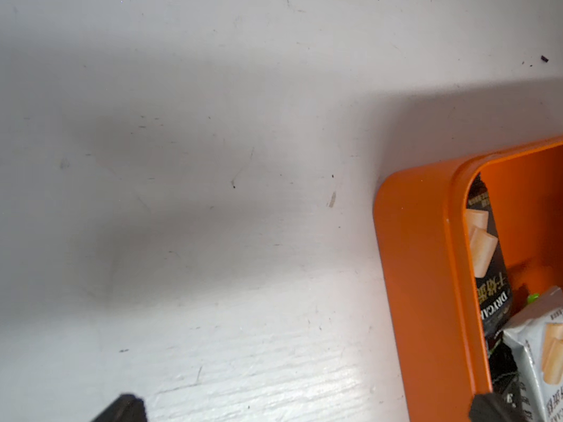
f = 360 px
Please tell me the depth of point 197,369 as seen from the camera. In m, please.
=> 0.160 m
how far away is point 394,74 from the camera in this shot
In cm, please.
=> 19.2 cm
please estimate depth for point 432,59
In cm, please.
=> 19.9 cm
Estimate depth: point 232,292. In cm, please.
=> 16.5 cm
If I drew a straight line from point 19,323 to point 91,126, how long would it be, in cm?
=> 7.4 cm
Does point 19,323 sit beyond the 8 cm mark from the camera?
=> yes
